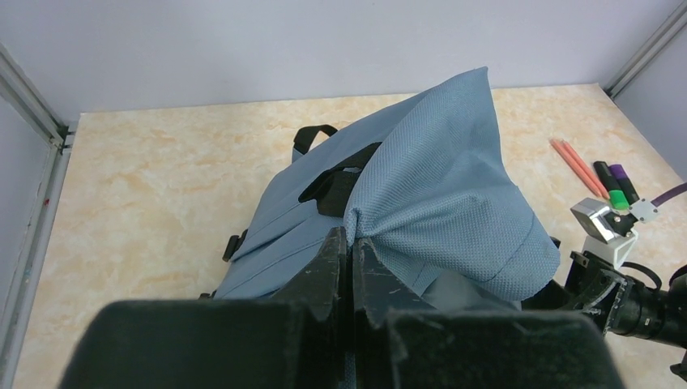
The distance from the camera to the spot at (256, 184) is 0.564 m.
The spot at (138, 35) is at a depth of 0.515 m.
Measured from the camera, the spot at (254, 19) is 0.535 m away.
From where the picture was taken, the spot at (159, 150) is about 0.577 m away.
